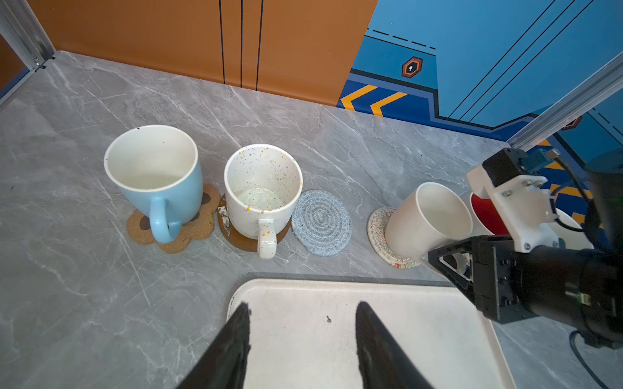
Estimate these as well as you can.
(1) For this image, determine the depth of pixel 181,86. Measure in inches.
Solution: About 17.3 in.
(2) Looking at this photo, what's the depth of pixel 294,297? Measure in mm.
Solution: About 289 mm.
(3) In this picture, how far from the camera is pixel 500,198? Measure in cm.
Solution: About 21.6 cm.
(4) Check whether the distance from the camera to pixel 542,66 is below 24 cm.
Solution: Nope.
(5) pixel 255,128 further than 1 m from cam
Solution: Nope.
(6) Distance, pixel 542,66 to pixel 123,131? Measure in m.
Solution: About 0.878 m.
